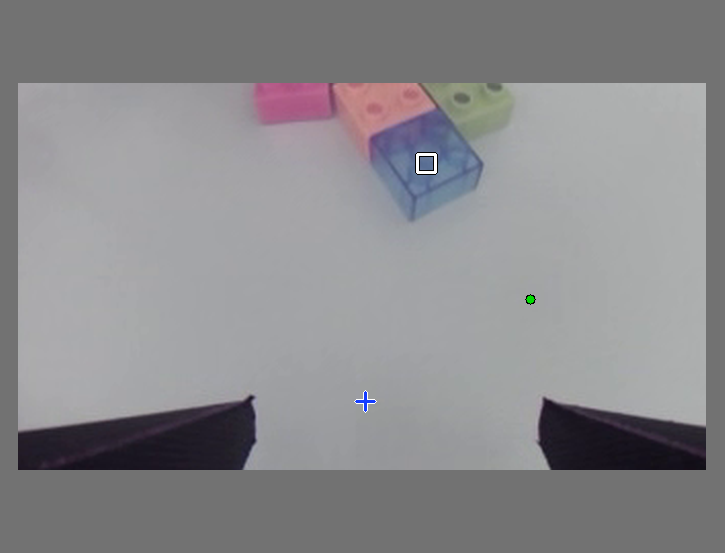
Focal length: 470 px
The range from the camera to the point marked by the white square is 0.166 m.
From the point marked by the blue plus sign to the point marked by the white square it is 0.088 m.
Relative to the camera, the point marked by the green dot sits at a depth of 0.166 m.
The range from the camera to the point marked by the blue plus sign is 0.158 m.
